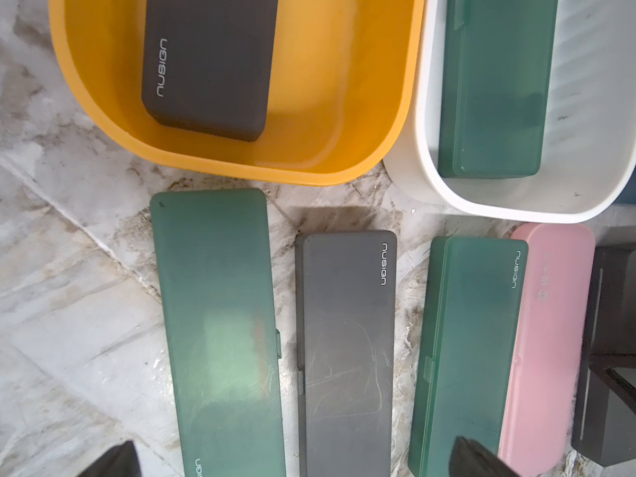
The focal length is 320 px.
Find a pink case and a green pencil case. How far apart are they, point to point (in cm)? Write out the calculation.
Pink case: pixel (561, 245), depth ≈ 26.2 cm
Green pencil case: pixel (209, 226), depth ≈ 19.3 cm
Gap in the image plane ≈ 26.7 cm
Depth gap = 26.2 - 19.3 = 6.9 cm
Straight-line distance = sqrt(gap in the image plane^2 + depth gap^2) = sqrt(26.7^2 + 6.9^2) = 27.6 cm
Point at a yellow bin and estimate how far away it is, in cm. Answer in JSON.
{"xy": [349, 20], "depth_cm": 21.1}
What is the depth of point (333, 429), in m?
0.230
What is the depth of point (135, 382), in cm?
22.0
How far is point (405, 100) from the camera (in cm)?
16.4
